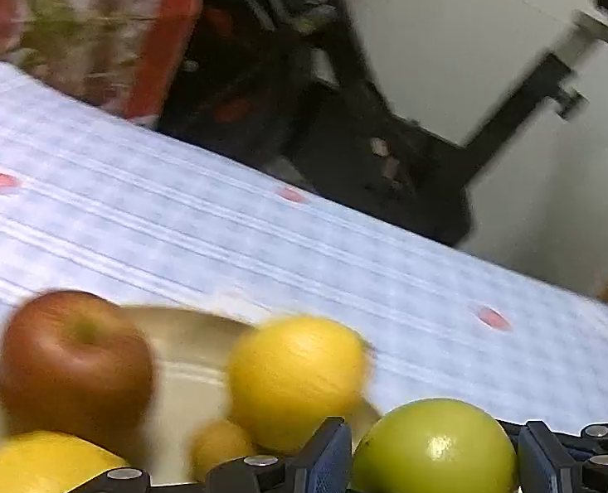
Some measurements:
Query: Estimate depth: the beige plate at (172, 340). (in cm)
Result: around 27.8 centimetres
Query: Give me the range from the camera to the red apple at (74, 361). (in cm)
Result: around 19.5 centimetres
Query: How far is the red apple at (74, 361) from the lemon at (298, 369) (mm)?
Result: around 85 millimetres
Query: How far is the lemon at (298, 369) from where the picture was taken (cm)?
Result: around 23.2 centimetres
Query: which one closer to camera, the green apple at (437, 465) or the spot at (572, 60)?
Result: the green apple at (437, 465)
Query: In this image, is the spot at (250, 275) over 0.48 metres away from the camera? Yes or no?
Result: no
